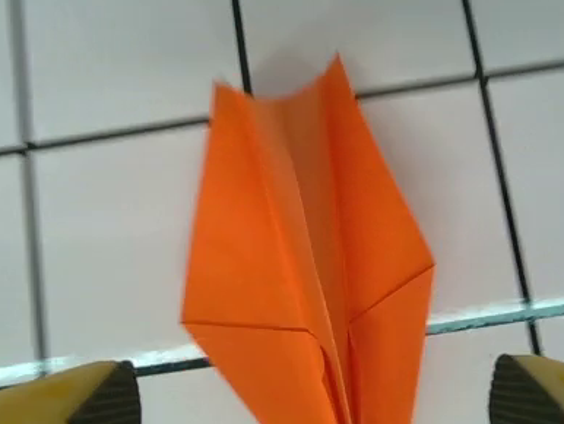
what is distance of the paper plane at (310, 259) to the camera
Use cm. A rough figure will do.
approx. 23 cm
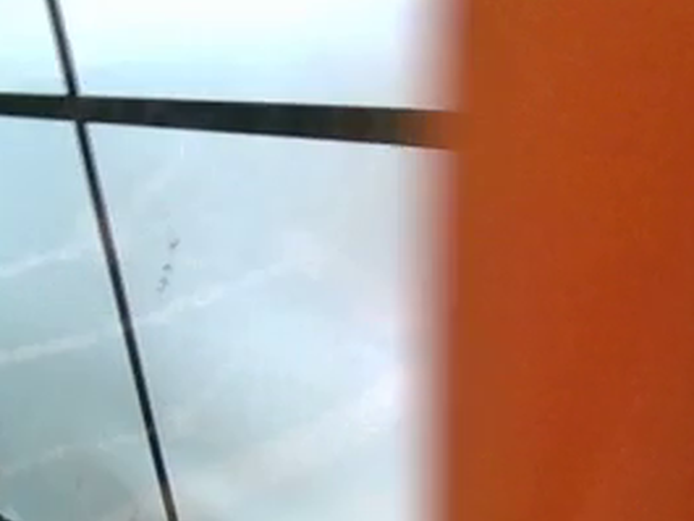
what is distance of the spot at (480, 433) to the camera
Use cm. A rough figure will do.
approx. 11 cm
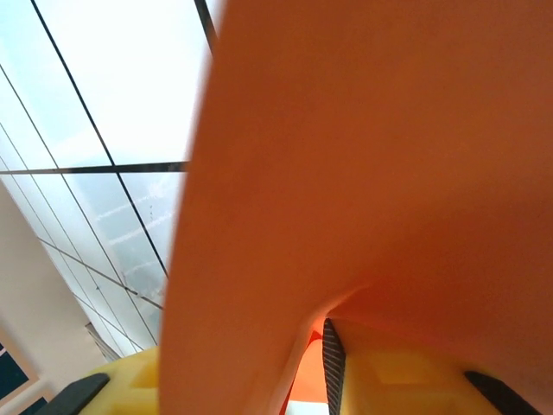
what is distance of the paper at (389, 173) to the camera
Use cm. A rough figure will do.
approx. 6 cm
